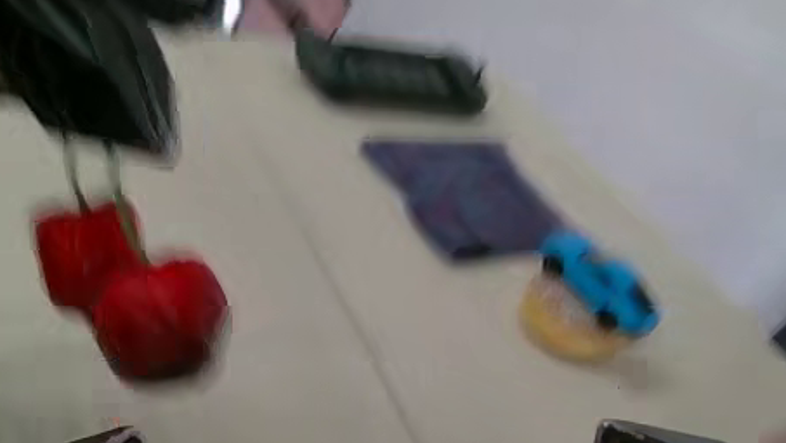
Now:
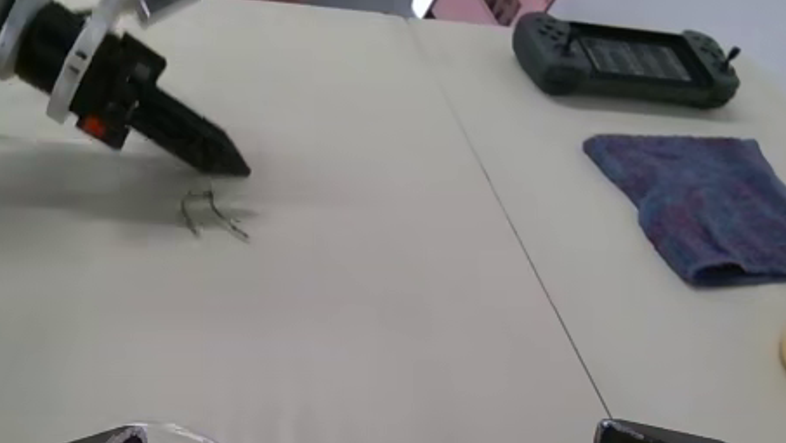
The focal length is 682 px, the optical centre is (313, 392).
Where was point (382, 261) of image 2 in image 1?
hidden
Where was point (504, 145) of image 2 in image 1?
[290, 148]
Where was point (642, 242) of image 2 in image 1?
[410, 229]
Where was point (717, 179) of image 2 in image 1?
[471, 176]
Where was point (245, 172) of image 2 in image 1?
hidden
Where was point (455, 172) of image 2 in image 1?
[245, 173]
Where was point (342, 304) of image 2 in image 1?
hidden
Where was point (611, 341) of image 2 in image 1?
[383, 312]
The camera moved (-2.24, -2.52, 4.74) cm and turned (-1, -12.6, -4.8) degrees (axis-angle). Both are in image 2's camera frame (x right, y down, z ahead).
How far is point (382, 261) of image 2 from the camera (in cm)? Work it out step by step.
In image 1: hidden, so can't triangulate
Depth ~ 41.9 cm
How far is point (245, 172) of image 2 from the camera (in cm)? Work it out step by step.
In image 1: hidden, so can't triangulate
Depth ~ 44.9 cm
